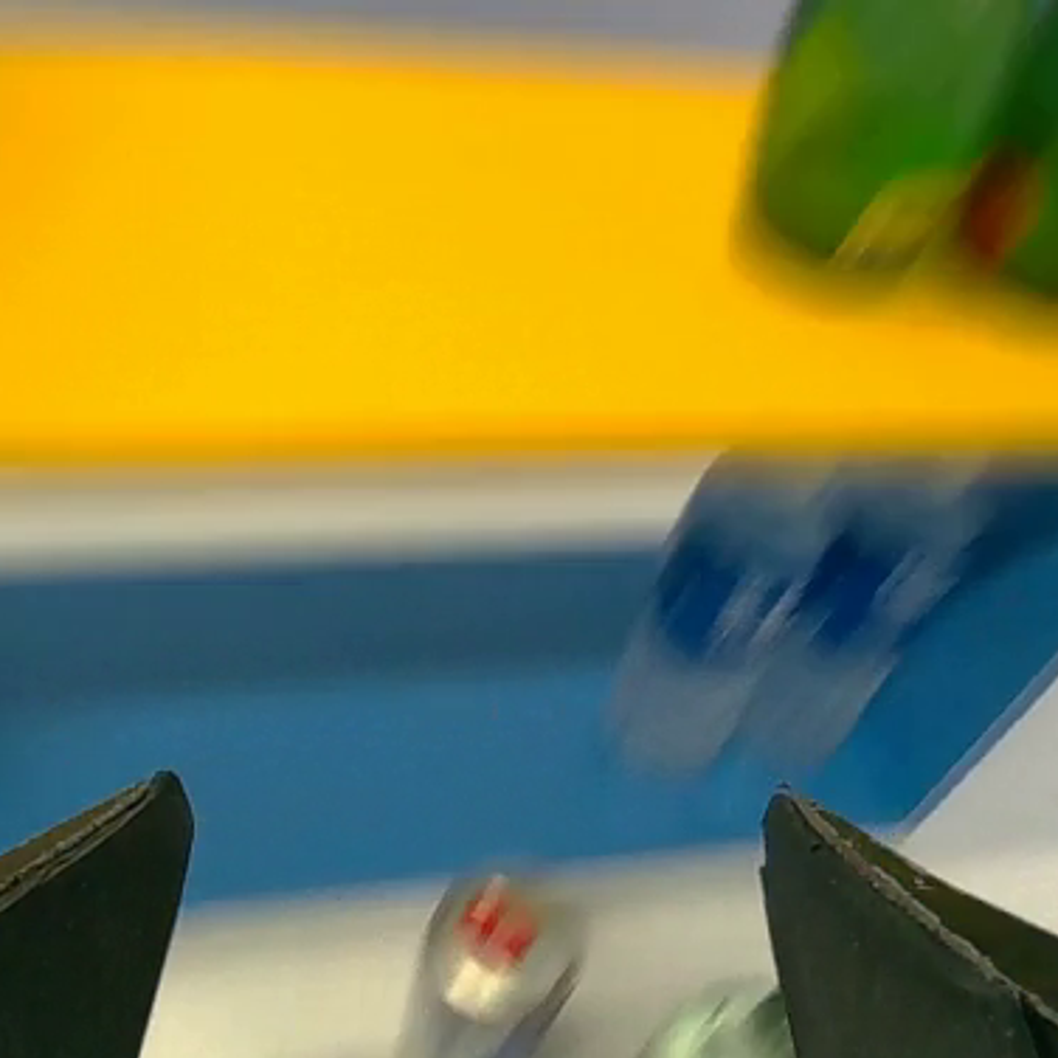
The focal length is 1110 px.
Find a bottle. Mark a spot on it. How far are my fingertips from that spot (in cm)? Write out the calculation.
Where the fingertips would meet: pixel (472, 813), depth ~ 14.9 cm
Bottle: pixel (887, 85), depth ~ 29.9 cm
Ahead = object depth - fingertip depth = 29.9 - 14.9 = 15.0 cm
Right of the fingertips ~ 10.8 cm
Down from the fingertips ~ -18.1 cm
Straight-line distance = sqrt(ahead**2 + right**2 + down**2) = sqrt(15.0**2 + 10.8**2 + (-18.1)**2) = 25.9 cm
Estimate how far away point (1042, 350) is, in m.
0.324
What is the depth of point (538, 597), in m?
0.578
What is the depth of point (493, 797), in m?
0.509
